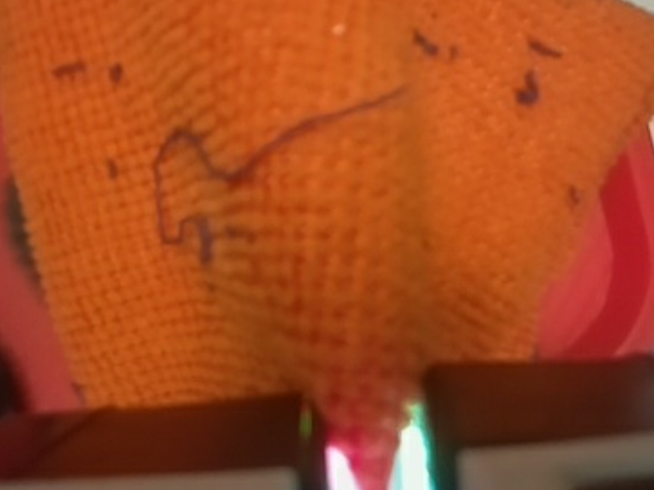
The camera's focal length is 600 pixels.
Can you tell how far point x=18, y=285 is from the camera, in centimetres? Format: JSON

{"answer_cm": 22.1}

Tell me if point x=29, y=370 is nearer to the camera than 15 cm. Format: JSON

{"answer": false}

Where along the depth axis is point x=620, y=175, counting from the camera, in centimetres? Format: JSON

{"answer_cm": 20.4}

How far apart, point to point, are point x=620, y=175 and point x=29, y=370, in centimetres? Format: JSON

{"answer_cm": 22.7}

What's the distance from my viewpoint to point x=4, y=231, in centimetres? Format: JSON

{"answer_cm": 21.8}

